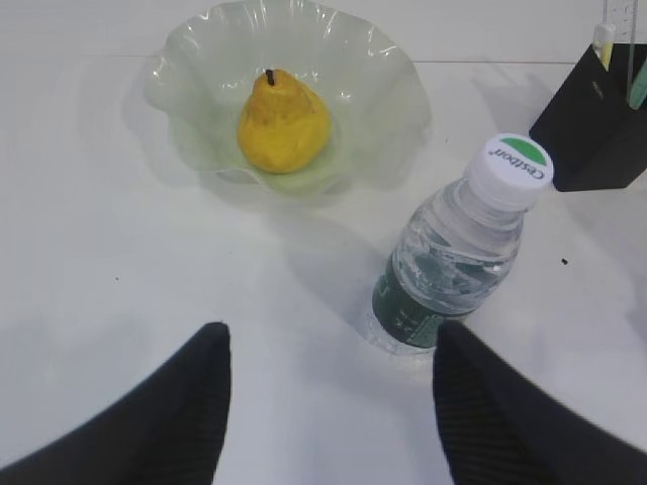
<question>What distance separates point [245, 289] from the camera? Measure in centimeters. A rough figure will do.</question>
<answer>about 35 cm</answer>
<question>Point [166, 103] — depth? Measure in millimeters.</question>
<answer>about 373 mm</answer>
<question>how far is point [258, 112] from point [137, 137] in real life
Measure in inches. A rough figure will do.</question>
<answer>about 5 in</answer>
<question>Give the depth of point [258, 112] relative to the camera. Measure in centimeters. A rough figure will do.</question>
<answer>about 36 cm</answer>
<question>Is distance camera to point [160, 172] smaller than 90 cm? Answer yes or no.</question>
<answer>yes</answer>
